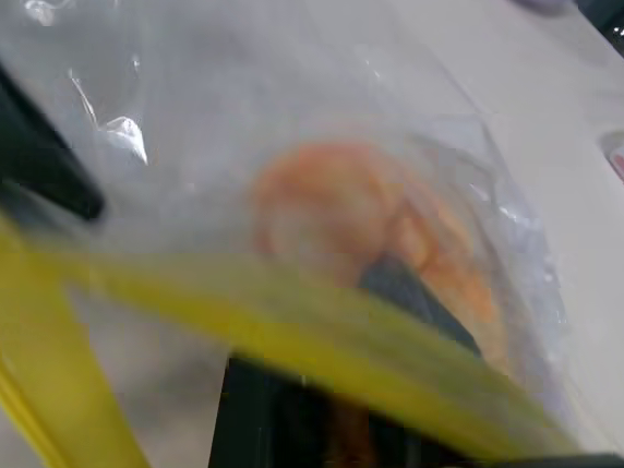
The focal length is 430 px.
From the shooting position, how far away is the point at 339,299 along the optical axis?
9.1 cm

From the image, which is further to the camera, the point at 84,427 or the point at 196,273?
the point at 196,273

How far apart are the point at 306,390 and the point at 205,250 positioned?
0.054 metres

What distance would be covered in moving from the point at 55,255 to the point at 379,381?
0.214ft

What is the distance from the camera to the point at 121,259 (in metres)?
0.087

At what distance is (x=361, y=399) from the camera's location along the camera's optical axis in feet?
0.227

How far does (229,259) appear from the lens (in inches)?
4.20

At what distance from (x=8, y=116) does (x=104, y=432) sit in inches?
2.19

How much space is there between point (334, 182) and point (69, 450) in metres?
0.107

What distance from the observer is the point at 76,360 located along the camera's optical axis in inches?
2.78

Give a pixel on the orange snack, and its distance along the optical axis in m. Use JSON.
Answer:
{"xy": [333, 210], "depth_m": 0.139}

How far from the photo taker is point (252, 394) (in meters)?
0.068

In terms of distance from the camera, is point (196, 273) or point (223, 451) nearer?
point (223, 451)

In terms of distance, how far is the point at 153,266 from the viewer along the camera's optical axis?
3.54 inches

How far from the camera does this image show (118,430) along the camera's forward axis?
7.0 cm

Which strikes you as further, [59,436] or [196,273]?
[196,273]

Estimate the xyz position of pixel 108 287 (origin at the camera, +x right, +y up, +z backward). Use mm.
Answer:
(-39, -10, -81)

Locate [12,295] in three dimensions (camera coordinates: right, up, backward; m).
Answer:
(-0.051, -0.010, -0.070)
